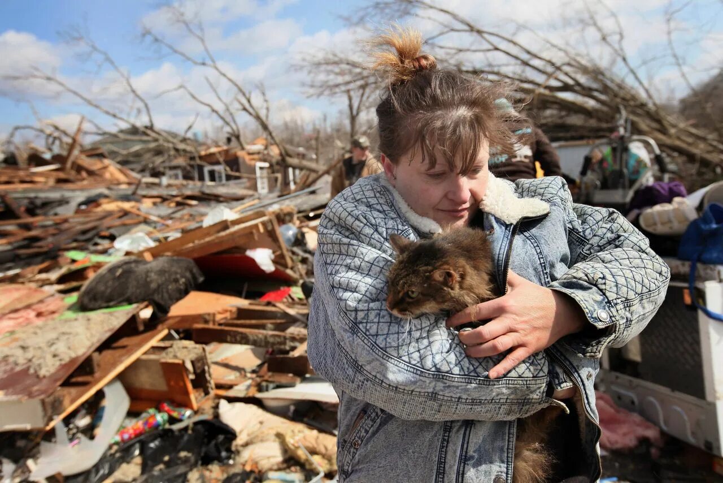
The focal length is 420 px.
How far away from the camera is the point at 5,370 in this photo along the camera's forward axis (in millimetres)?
3379

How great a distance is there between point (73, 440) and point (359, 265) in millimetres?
3812

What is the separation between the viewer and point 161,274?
5156mm

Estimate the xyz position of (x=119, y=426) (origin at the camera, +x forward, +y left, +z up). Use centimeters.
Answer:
(397, 230, -175)

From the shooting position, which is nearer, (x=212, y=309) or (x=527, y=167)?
(x=527, y=167)

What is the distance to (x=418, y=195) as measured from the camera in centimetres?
144

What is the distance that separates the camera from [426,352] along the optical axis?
3.81ft

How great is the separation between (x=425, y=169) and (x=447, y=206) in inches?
6.6

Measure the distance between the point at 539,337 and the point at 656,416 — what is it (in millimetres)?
3693

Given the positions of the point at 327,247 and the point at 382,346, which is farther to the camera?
the point at 327,247

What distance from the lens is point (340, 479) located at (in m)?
1.50

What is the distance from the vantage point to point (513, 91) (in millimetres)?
1720

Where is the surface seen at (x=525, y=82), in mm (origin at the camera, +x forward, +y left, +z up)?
(11070, -4345, 4196)

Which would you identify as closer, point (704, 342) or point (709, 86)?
point (704, 342)

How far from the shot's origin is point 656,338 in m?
3.81

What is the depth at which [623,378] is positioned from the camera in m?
4.15

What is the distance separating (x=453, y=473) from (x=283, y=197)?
397 inches

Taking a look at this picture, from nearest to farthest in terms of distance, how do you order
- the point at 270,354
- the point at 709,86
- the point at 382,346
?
the point at 382,346 → the point at 270,354 → the point at 709,86

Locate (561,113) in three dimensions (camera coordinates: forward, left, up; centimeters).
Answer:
(1223, -584, 374)

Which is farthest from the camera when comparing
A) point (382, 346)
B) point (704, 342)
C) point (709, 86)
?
point (709, 86)

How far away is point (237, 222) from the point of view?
6699 millimetres

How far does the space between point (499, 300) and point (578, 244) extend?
50 centimetres

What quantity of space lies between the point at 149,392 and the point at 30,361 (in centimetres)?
116
